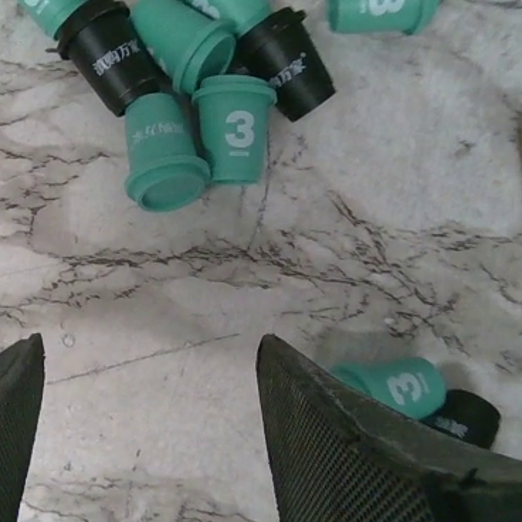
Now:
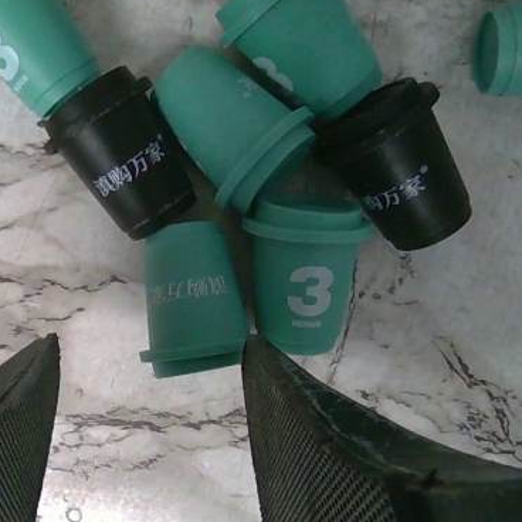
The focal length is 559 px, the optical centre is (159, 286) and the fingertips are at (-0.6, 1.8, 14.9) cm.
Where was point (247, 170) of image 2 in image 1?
[191, 54]
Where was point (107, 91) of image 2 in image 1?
[100, 7]
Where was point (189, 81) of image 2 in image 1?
[151, 9]
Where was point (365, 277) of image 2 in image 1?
[275, 151]
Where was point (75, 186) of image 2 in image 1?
[72, 90]
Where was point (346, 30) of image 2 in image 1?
out of view
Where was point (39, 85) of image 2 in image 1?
[53, 9]
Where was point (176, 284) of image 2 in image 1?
[151, 126]
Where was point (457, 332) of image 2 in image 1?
[341, 187]
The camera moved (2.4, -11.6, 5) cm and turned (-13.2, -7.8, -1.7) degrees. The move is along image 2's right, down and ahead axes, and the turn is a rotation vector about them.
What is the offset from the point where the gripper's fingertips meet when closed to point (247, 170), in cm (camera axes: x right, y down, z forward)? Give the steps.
Same point in image 1: (191, 54)
Lens distortion: small
Corrected for the turn = (191, 54) rotated by (13.2, 7.8, 1.7) degrees = (289, -121)
Disparity in y = -121 - 170 = -291 px
Pixels from centre = -121 - 286 = -407 px
Depth = (focal length · move down - pixels from centre · move ahead) / disparity = (559 · (-11.6) - (-407) · 5) / (-291) = (-6484.4 - (-2035)) / (-291) = -4449.4 / (-291) = 15.3 cm
Right of the camera = (x - centre x) · depth / focal length = (247 - 159) · 15.3 / 559 = 2.4 cm
Down from the camera = (y - centre y) · depth / focal length = (170 - 286) · 15.3 / 559 = -3.2 cm
From the fingertips = (right, down, depth) - fingertips = (2.4, -3.2, 15.3) - (-0.6, 1.8, 14.9) = (3.0, -5.0, 0.4) cm
Between the fingers? no
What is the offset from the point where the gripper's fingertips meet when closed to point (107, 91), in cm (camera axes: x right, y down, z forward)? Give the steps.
Same point in image 1: (100, 7)
Lens distortion: small
Corrected for the turn = (100, 7) rotated by (13.2, 7.8, 1.7) degrees = (185, -177)
Disparity in y = -177 - 91 = -268 px
Pixels from centre = -177 - 286 = -463 px
Depth = (focal length · move down - pixels from centre · move ahead) / disparity = (559 · (-11.6) - (-463) · 5) / (-268) = (-6484.4 - (-2315)) / (-268) = -4169.4 / (-268) = 15.6 cm
Right of the camera = (x - centre x) · depth / focal length = (107 - 159) · 15.6 / 559 = -1.5 cm
Down from the camera = (y - centre y) · depth / focal length = (91 - 286) · 15.6 / 559 = -5.4 cm
From the fingertips = (right, down, depth) - fingertips = (-1.5, -5.4, 15.6) - (-0.6, 1.8, 14.9) = (-0.9, -7.2, 0.7) cm
Between the fingers? no
